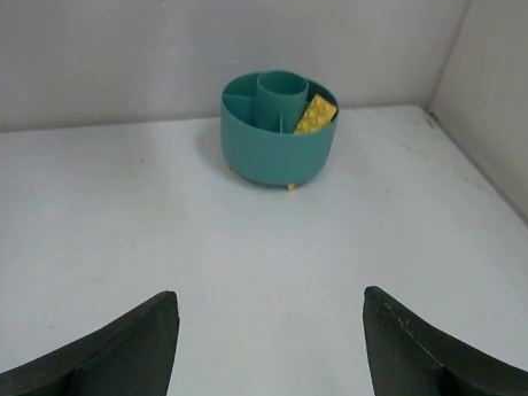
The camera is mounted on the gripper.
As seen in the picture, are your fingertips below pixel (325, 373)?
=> no
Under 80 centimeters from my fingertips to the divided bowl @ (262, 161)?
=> yes
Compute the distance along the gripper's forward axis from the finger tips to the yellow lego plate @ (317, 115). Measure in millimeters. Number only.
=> 383
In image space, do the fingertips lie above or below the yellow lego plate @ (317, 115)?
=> below
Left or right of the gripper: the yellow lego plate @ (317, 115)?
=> right
